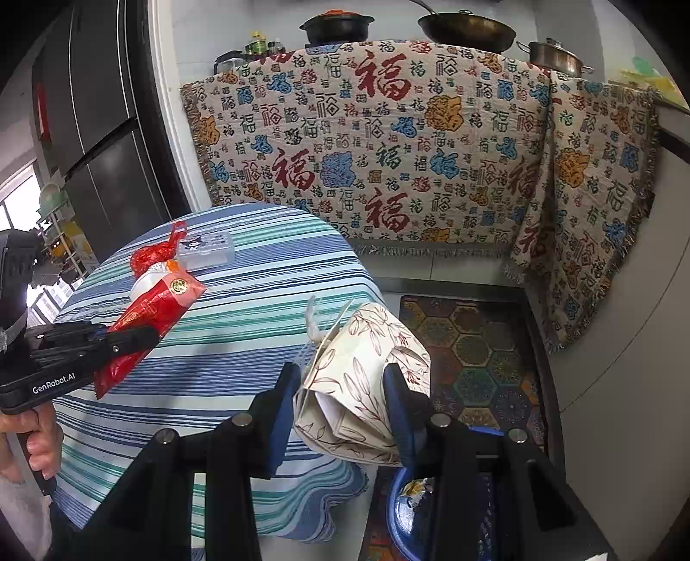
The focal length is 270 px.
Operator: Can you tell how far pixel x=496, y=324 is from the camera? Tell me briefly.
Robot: Its depth is about 31.4 inches.
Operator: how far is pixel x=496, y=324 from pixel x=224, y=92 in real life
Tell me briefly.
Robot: 43.0 inches or so.
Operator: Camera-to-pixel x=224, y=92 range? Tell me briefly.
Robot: 19.0 inches, roughly.
